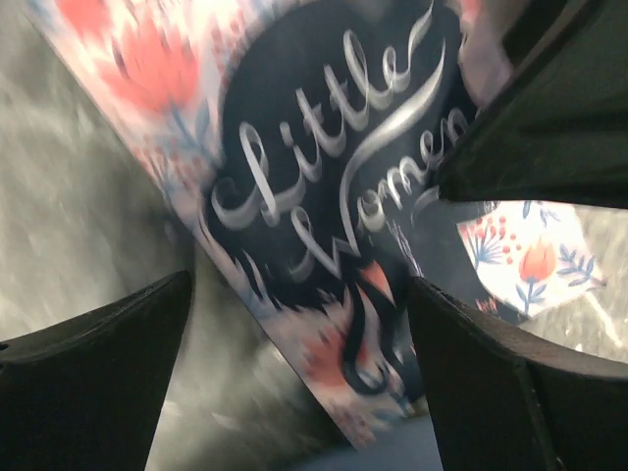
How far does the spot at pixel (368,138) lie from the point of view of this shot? 0.138 m
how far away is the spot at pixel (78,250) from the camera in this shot 0.141 m
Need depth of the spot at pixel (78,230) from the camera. 0.140 m
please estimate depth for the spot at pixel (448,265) 0.152 m
